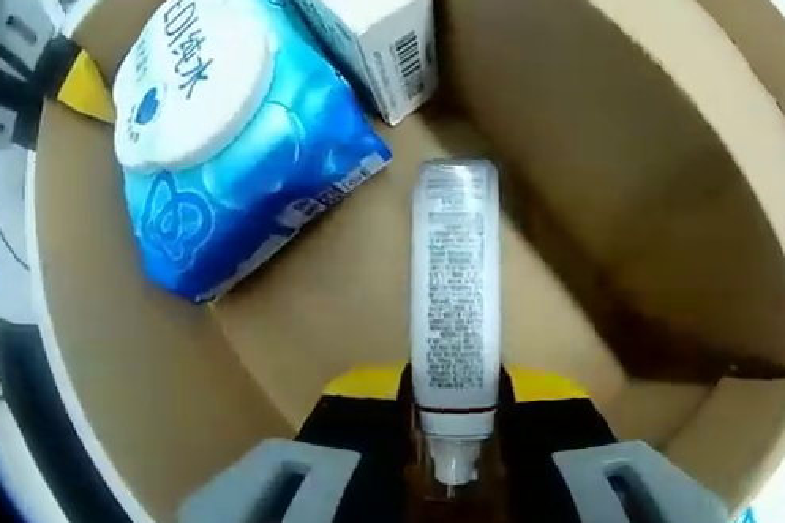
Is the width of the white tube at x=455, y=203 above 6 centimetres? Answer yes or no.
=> no
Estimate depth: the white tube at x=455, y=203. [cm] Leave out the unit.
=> 10.3
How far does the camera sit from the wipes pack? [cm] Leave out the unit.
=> 8.1
